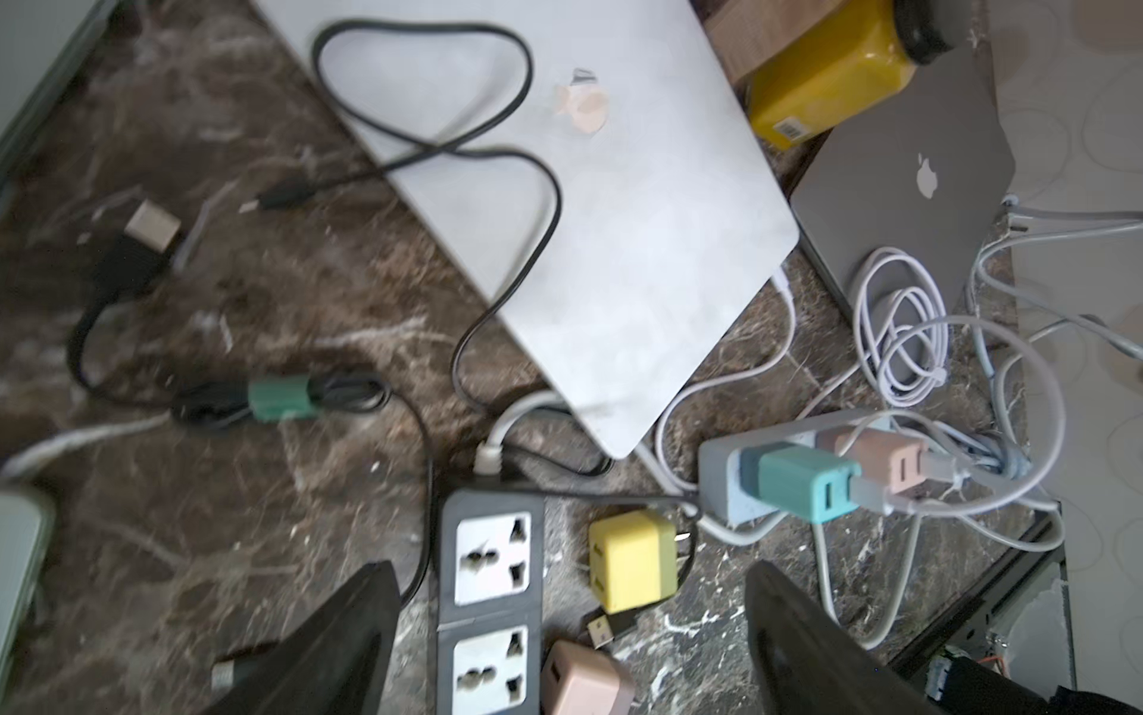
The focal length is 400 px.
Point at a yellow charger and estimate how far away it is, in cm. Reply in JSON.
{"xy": [633, 549], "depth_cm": 21.6}
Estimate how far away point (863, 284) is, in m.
0.30
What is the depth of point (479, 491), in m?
0.18
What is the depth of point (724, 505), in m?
0.24
